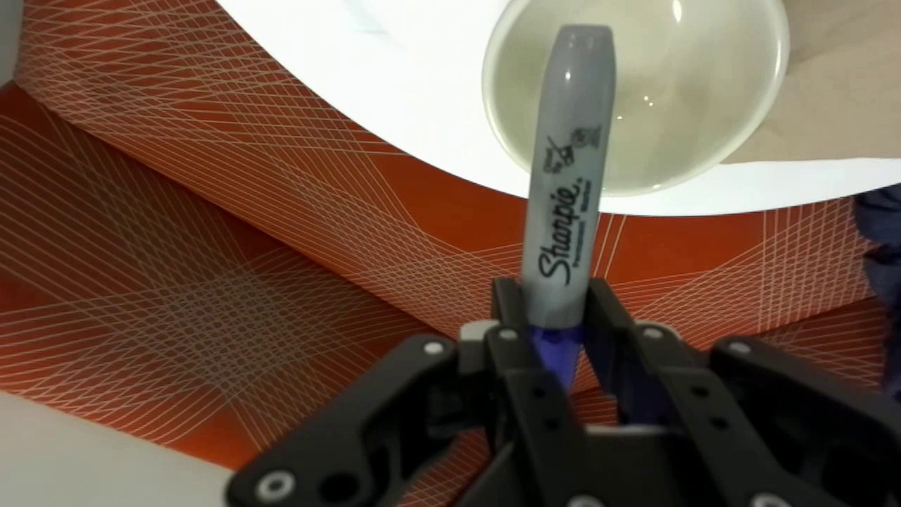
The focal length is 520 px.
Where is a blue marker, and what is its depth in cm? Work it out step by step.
Location: (569, 176)
Opposite edges: (529, 200), (598, 209)
Apparent size = √((598 − 529)² + (209 − 200)²) = 70 px
Physical size ≈ 2.0 cm
Depth = focal length × physical size / apparent size = 520 × 2.0 / 70 = 14.9 cm
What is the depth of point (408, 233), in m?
0.754
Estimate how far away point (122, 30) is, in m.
0.588
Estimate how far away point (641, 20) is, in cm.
25.9
